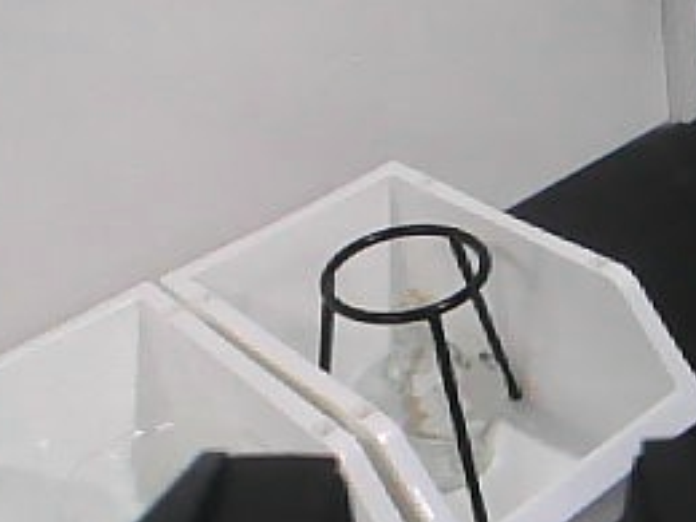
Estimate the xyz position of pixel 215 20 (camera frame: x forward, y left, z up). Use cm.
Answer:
(74.0, 7.3, 13.4)

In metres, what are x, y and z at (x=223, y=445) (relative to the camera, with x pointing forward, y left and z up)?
(0.643, 0.058, -0.087)

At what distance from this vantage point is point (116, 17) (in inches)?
27.82

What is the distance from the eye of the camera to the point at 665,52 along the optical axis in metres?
0.96

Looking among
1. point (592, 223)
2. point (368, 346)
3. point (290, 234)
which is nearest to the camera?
point (368, 346)

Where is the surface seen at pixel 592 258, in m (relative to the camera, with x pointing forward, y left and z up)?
(0.642, -0.120, 0.001)

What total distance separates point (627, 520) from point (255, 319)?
0.60 m

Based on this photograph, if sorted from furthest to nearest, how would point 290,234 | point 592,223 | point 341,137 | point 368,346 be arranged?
1. point 592,223
2. point 341,137
3. point 290,234
4. point 368,346

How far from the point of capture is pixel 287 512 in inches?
4.87

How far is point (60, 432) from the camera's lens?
689 millimetres

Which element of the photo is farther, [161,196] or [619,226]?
[619,226]

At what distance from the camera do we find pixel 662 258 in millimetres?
835

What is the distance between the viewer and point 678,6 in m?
0.94

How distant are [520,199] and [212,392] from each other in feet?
1.18

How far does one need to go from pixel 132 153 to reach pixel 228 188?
67 millimetres

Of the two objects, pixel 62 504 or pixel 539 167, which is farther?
pixel 539 167

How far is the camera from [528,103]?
90.0 cm

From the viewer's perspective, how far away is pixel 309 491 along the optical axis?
12.7 centimetres

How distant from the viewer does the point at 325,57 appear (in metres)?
0.79

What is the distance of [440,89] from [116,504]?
334 mm

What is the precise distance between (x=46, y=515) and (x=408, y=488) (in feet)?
0.68

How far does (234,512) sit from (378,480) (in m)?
0.44

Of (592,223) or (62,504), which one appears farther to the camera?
(592,223)
